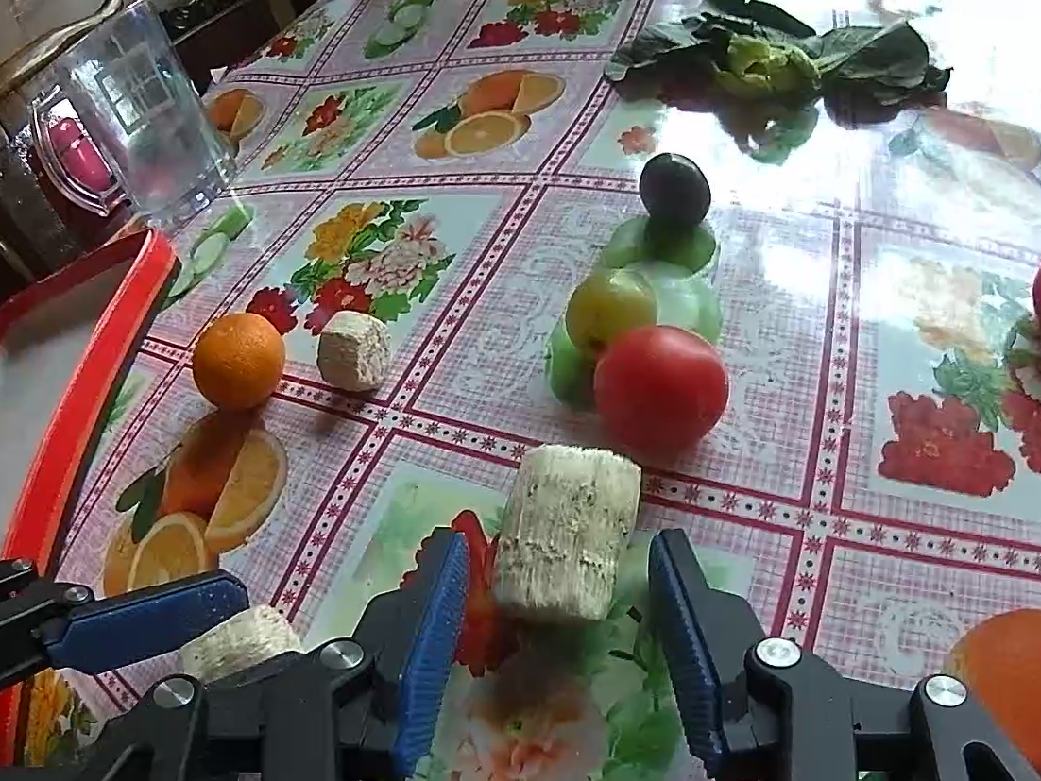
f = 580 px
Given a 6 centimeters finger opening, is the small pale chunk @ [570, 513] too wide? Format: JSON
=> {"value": false}
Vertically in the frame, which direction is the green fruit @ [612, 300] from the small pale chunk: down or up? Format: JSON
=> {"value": "up"}
